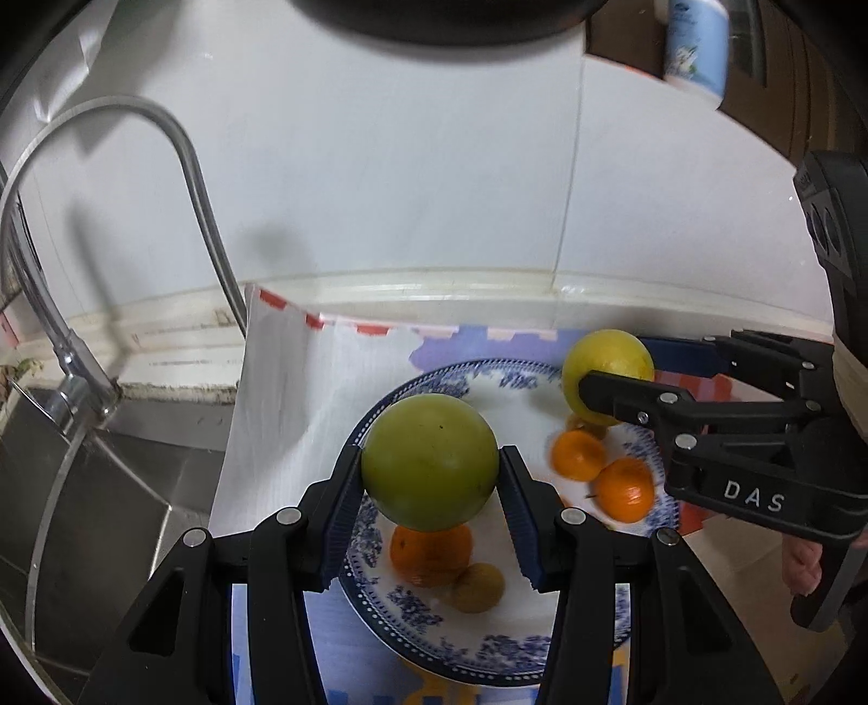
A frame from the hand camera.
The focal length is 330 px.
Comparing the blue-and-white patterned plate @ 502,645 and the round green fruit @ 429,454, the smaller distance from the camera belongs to the round green fruit.
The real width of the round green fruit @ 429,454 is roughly 4.5cm.
